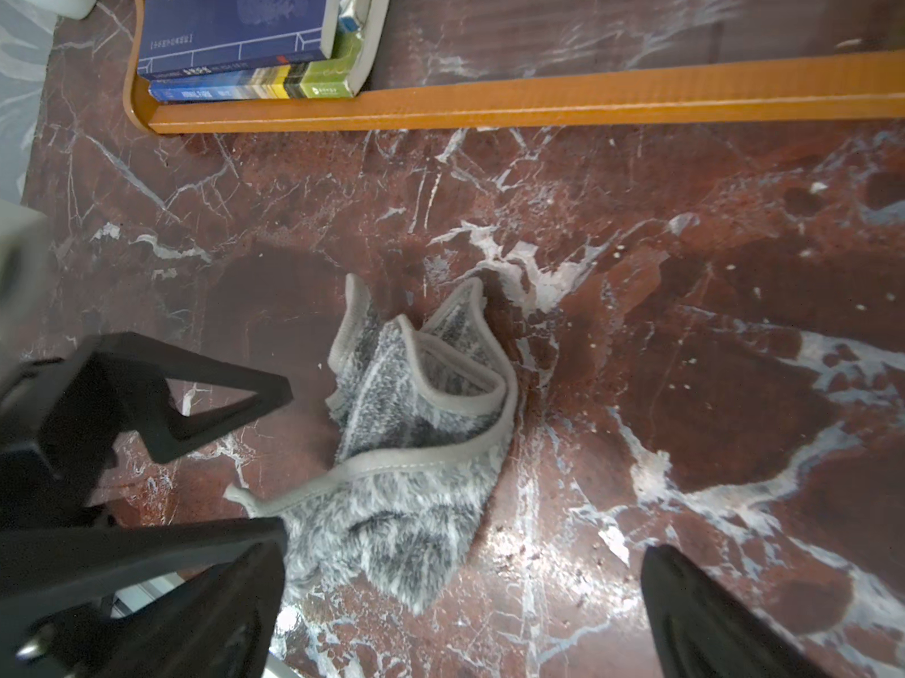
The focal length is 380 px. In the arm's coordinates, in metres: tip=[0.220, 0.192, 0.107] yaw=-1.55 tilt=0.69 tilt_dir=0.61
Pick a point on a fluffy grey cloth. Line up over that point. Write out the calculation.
Fluffy grey cloth: pixel (428, 455)
Going straight down, the gripper lands at: (550, 471)
Error right in the image ≈ -0.037 m
Error up in the image ≈ 0.013 m
Image right, in the arm's axes = (cos(yaw), sin(yaw)) = (cos(-1.55), sin(-1.55)) = (0.021, -1.000)
Image up, in the arm's axes = (-sin(yaw), cos(yaw)) = (1.000, 0.021)
Move = error right · image right + error up · image up = -0.037 · (0.021, -1.000) + 0.013 · (1.000, 0.021) = (0.012, 0.037) m
New position = tip + move = (0.220, 0.192) + (0.012, 0.037) = (0.232, 0.229) m
Distance to move = √(0.012² + 0.037²) = 0.039 m
Lined up already (within 0.02 m)? 0.039 ≥ 0.02, so no
